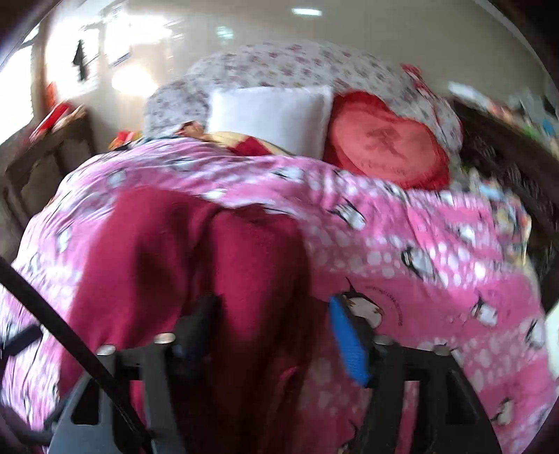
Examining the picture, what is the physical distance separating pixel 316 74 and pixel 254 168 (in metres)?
0.507

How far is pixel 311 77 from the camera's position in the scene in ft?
1.820

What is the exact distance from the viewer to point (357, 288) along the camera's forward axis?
0.609 feet

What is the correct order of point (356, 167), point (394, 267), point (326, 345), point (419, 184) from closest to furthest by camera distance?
point (326, 345) < point (394, 267) < point (419, 184) < point (356, 167)

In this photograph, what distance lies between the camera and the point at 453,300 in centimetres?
17.7

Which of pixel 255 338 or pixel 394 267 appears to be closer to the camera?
pixel 255 338

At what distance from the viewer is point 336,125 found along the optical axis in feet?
1.884

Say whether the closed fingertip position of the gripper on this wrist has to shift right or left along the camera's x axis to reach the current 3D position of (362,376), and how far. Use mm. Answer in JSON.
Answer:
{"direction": "right", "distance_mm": 31}

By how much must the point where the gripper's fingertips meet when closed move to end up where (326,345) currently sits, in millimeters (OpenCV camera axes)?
(34, 38, 6)

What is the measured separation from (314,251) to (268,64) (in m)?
0.714

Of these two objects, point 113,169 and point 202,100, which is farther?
point 202,100

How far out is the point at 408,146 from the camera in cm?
47.9

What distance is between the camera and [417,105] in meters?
0.531

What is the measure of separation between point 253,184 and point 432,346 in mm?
274

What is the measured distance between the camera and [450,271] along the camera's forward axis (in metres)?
0.196

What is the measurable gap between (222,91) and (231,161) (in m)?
0.471

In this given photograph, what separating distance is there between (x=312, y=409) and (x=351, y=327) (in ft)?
0.244

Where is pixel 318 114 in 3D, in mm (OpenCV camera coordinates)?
(127, -374, 549)

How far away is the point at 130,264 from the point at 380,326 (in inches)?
7.29

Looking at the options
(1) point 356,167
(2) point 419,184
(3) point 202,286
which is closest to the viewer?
(3) point 202,286

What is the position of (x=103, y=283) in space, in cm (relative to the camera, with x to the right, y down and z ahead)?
(-11.3, 2.8, 10.5)

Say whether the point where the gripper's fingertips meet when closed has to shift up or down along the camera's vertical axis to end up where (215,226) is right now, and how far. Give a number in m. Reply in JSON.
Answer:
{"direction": "up", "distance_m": 0.045}

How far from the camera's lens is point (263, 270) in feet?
0.373

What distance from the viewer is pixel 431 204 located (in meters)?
0.344

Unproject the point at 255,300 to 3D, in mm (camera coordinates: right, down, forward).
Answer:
(-10, 30, 105)

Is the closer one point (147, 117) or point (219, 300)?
point (219, 300)

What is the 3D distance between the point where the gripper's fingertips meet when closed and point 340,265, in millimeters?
101
